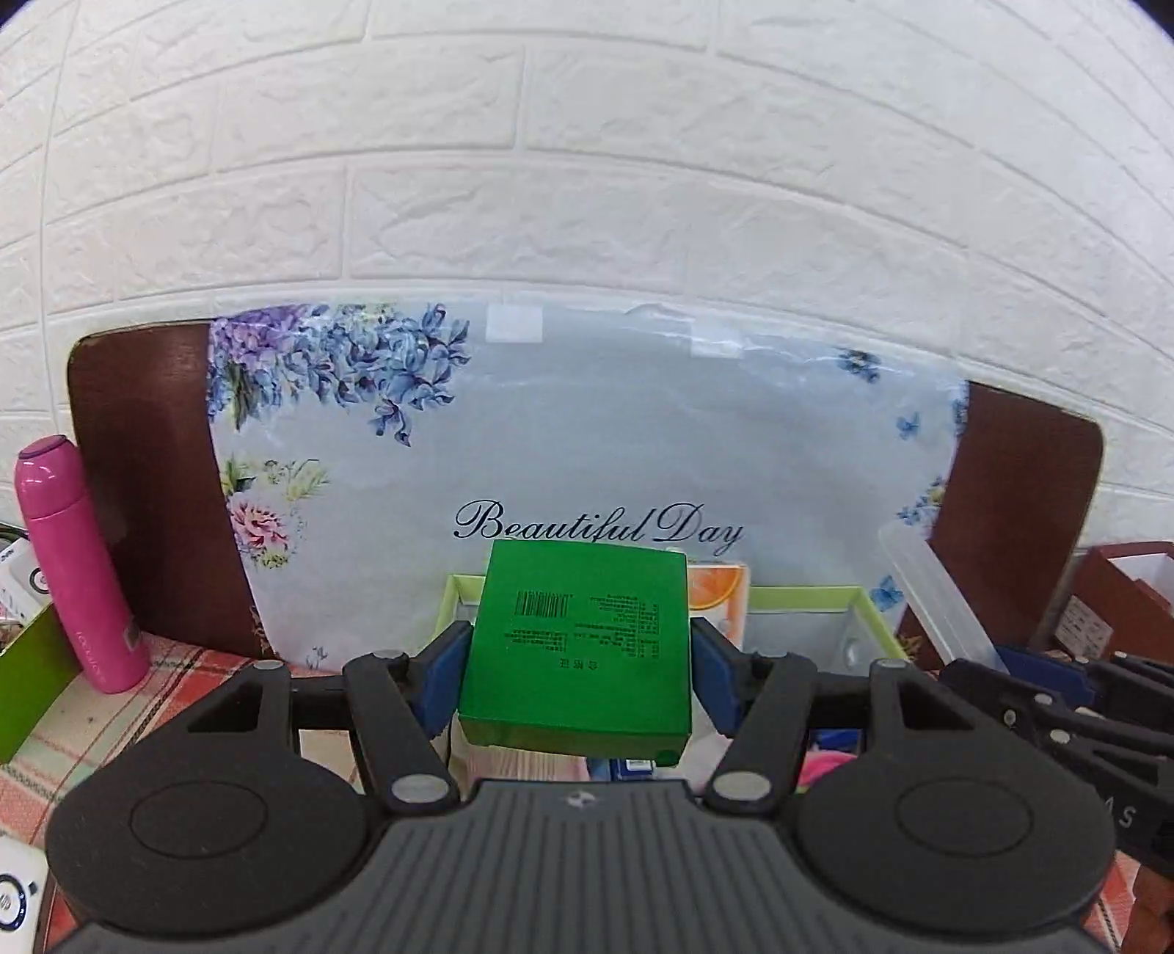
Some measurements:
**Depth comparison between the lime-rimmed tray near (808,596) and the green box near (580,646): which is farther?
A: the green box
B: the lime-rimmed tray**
B

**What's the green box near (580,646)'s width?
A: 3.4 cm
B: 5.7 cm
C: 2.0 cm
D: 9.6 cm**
B

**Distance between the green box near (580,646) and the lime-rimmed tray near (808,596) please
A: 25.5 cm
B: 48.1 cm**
A

